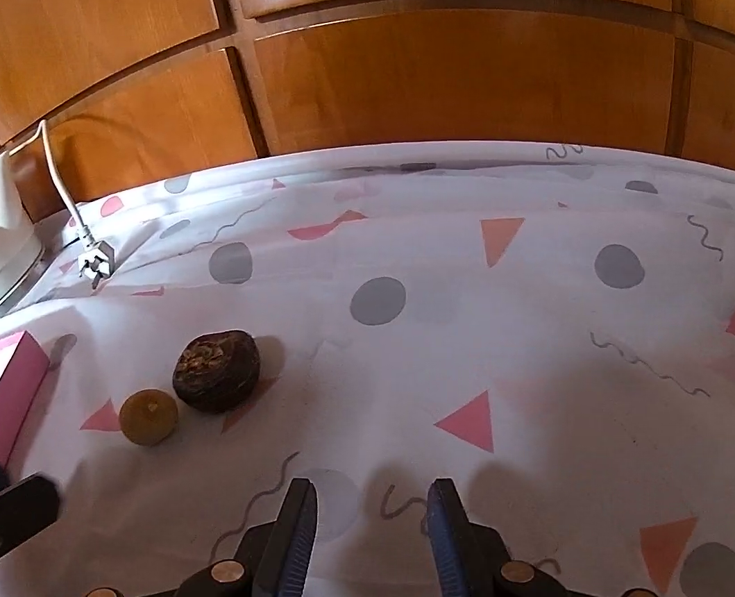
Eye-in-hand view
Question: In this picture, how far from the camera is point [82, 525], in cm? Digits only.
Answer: 13.8

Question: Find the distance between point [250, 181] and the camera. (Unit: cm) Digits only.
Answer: 37.0

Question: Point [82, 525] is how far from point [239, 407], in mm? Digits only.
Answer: 95

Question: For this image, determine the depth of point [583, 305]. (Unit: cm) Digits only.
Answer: 20.0

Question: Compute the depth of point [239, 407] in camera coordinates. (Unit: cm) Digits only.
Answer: 18.5

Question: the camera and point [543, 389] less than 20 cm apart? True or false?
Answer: True.

